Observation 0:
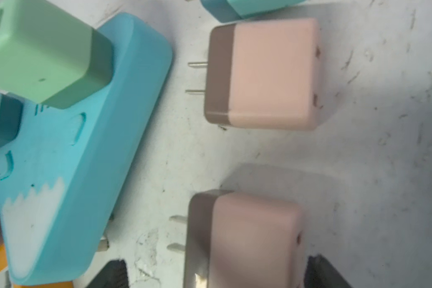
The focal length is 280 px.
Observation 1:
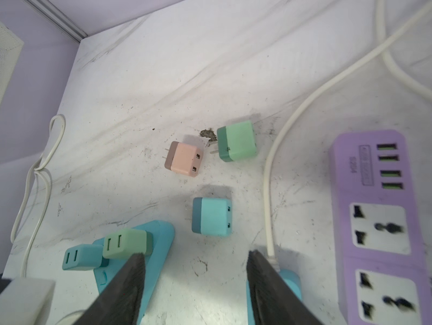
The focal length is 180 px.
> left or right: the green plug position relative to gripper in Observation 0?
Left.
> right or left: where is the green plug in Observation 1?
Left.
